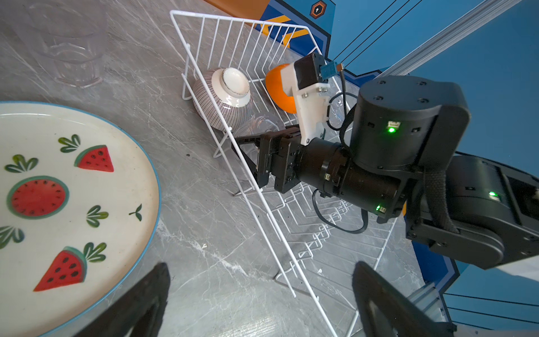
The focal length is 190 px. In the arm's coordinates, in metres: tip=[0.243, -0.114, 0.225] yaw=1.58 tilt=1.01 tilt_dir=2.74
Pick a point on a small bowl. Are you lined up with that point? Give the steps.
Small bowl: pixel (227, 81)
Going straight down, the gripper lands at: (175, 263)
Error right in the picture ≈ 0.019 m
Error up in the picture ≈ 0.243 m
Picture right, in the arm's axes = (cos(yaw), sin(yaw)) = (cos(1.58), sin(1.58)) = (-0.009, 1.000)
Picture up, in the arm's axes = (-sin(yaw), cos(yaw)) = (-1.000, -0.009)
Move = error right * picture right + error up * picture up = 0.019 * (-0.009, 1.000) + 0.243 * (-1.000, -0.009) = (-0.243, 0.017) m
Goal = tip + move = (0.243, -0.114) + (-0.243, 0.017) = (0.000, -0.097) m
Length of the move = sqrt((-0.243)^2 + 0.017^2) = 0.244 m
Lined up (within 0.02 m)? 0.244 >= 0.02, so no
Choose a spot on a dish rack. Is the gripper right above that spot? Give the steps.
Dish rack: pixel (322, 254)
Going straight down, the gripper lands at: (175, 263)
Error right in the picture ≈ 0.296 m
Error up in the picture ≈ 0.008 m
Picture right, in the arm's axes = (cos(yaw), sin(yaw)) = (cos(1.58), sin(1.58)) = (-0.009, 1.000)
Picture up, in the arm's axes = (-sin(yaw), cos(yaw)) = (-1.000, -0.009)
Move = error right * picture right + error up * picture up = 0.296 * (-0.009, 1.000) + 0.008 * (-1.000, -0.009) = (-0.011, 0.296) m
Goal = tip + move = (0.243, -0.114) + (-0.011, 0.296) = (0.232, 0.182) m
Length of the move = sqrt((-0.011)^2 + 0.296^2) = 0.296 m
Lined up (within 0.02 m)? 0.296 >= 0.02, so no
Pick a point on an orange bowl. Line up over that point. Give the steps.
Orange bowl: pixel (283, 101)
Going straight down, the gripper lands at: (175, 263)
Error right in the picture ≈ 0.166 m
Error up in the picture ≈ 0.304 m
Picture right, in the arm's axes = (cos(yaw), sin(yaw)) = (cos(1.58), sin(1.58)) = (-0.009, 1.000)
Picture up, in the arm's axes = (-sin(yaw), cos(yaw)) = (-1.000, -0.009)
Move = error right * picture right + error up * picture up = 0.166 * (-0.009, 1.000) + 0.304 * (-1.000, -0.009) = (-0.305, 0.163) m
Goal = tip + move = (0.243, -0.114) + (-0.305, 0.163) = (-0.062, 0.049) m
Length of the move = sqrt((-0.305)^2 + 0.163^2) = 0.346 m
Lined up already (within 0.02 m)? 0.346 >= 0.02, so no
